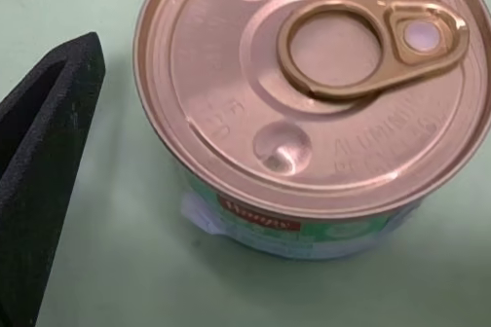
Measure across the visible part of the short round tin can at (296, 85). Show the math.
Physical size ~ 6.5 cm
Endpoints: (160, 137), (488, 13)
Apparent size = sqrt((488 - 160)**2 + (137 - 13)**2) = 351 px
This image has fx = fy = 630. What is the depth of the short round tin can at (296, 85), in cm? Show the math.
Distance = focal length * physical size / apparent size = 630 * 6.5 / 351 = 11.7 cm
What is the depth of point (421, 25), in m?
0.119
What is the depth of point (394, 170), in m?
0.105
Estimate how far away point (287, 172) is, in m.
0.104
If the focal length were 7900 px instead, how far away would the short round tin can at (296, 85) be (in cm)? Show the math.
Distance = focal length * physical size / apparent size = 7900 * 6.5 / 351 = 146.3 cm
